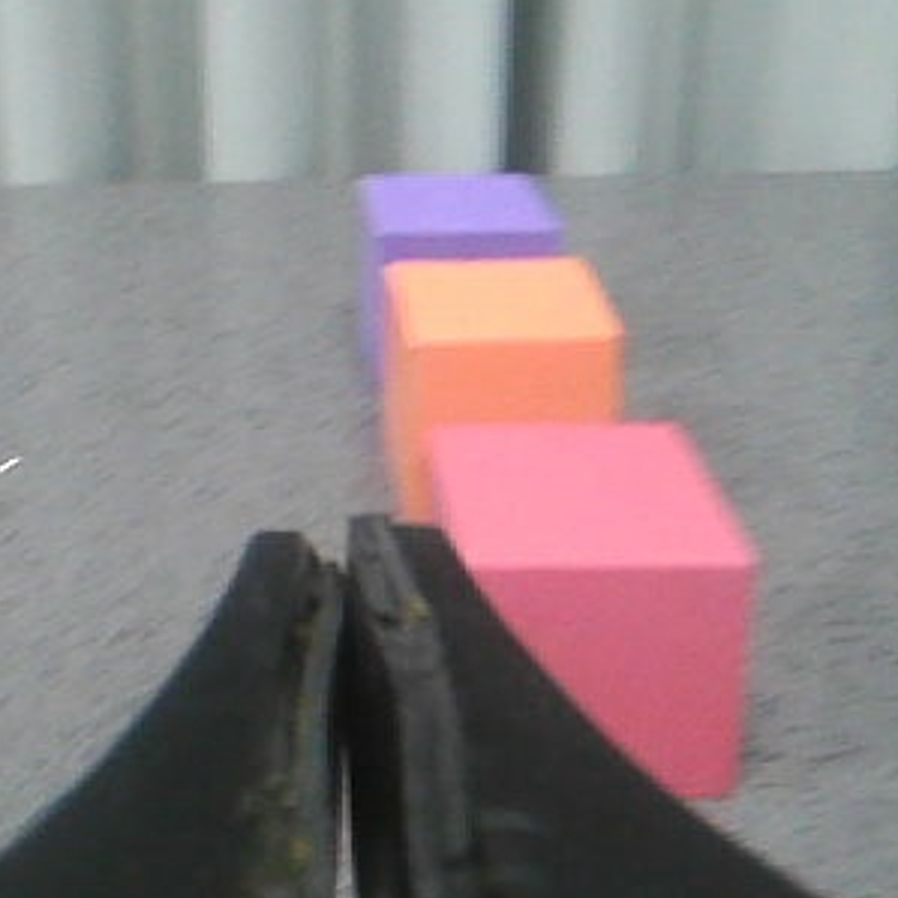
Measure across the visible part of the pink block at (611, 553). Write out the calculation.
Physical size ≈ 8.4 cm
Opposite edges: (528, 423), (737, 749)
Apparent size = √((737 − 528)² + (749 − 423)²) = 387 px
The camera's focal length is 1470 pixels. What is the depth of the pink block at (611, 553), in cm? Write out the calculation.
Depth = focal length × physical size / apparent size = 1470 × 8.4 / 387 = 31.9 cm
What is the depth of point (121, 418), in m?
0.484
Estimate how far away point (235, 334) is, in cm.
54.6
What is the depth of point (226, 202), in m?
0.683
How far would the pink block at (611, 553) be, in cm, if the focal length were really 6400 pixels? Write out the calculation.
Depth = focal length × physical size / apparent size = 6400 × 8.4 / 387 = 138.9 cm
